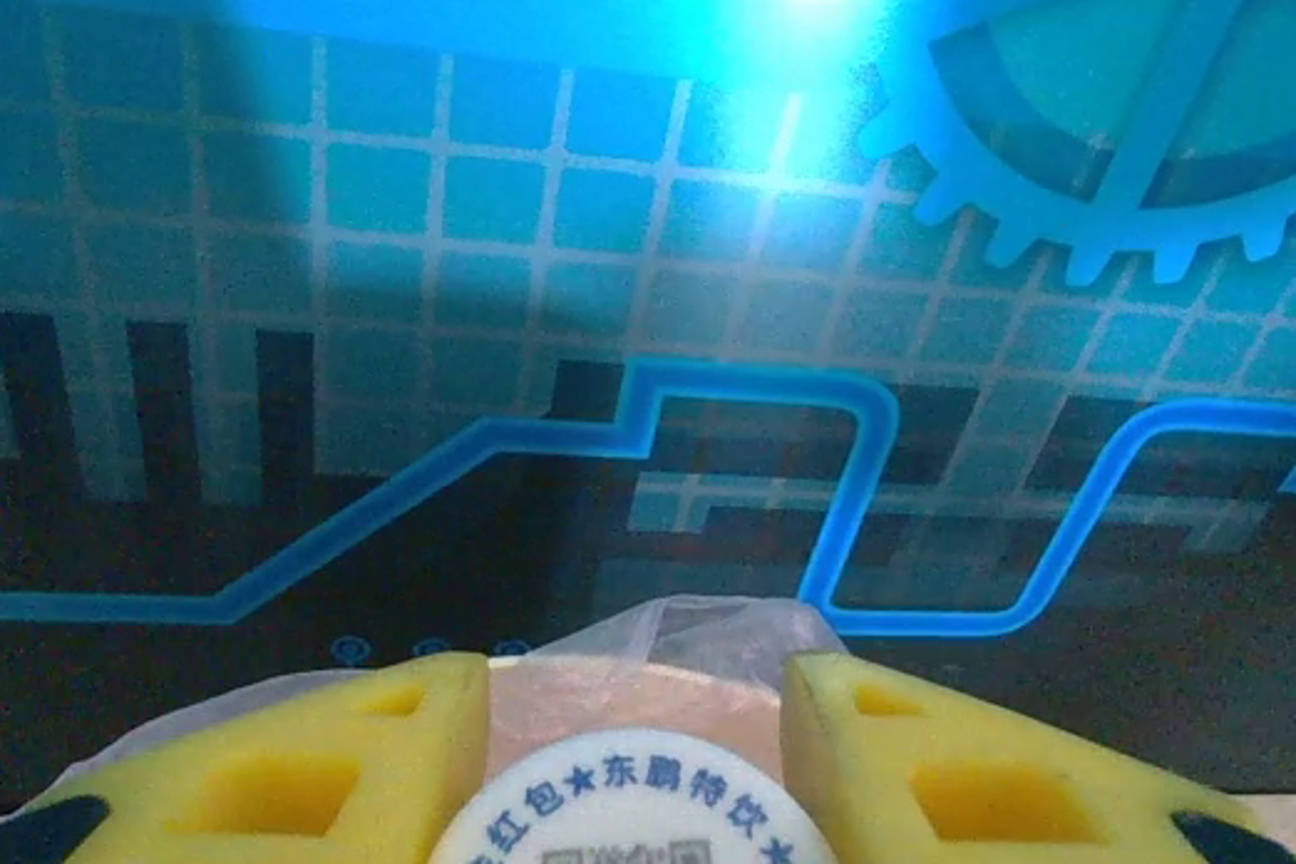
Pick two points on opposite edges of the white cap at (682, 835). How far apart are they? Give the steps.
Real size ≈ 2.6 cm
Endpoints: (445, 835), (820, 835)
Size in the image = 820 - 445 = 375 px
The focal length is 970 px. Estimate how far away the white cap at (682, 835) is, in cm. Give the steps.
Distance = focal length · real size / size in the image = 970 · 2.6 / 375 = 6.7 cm
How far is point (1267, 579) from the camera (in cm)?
48.7
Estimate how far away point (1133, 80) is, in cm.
32.5
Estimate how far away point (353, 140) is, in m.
0.305
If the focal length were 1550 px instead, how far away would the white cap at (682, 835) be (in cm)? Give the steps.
Distance = focal length · real size / size in the image = 1550 · 2.6 / 375 = 10.7 cm
